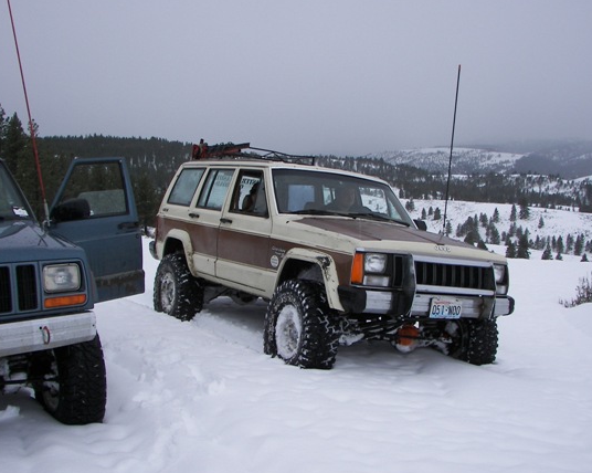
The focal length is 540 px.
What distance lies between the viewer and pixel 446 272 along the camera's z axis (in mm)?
4826

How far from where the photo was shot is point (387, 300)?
4419 millimetres

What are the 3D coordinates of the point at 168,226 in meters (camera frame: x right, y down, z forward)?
(-1.78, -0.15, 7.43)

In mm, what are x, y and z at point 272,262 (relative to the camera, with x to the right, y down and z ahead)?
(-243, 265, 5492)

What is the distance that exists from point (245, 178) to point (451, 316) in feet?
9.13

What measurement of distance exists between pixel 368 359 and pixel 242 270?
1.66 metres

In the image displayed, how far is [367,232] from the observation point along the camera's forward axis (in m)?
4.89

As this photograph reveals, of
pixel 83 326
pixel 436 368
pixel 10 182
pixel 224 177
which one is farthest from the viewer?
pixel 224 177

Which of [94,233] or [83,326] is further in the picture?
[94,233]

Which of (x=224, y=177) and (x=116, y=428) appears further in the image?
(x=224, y=177)

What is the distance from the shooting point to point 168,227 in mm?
7425

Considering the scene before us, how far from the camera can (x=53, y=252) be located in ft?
10.8

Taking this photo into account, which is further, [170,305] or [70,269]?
[170,305]

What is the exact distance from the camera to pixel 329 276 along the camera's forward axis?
15.2ft

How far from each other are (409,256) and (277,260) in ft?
4.67

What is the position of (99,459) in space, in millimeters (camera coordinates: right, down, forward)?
(-1175, 1334, 3188)

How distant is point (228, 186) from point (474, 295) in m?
3.10

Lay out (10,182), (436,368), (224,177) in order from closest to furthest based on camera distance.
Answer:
(10,182) < (436,368) < (224,177)

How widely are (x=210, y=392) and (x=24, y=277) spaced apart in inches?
65.9

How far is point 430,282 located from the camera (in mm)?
4707

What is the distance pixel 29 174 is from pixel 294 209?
44.3m

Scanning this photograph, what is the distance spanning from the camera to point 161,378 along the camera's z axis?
14.8ft

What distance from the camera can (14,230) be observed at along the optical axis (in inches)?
144
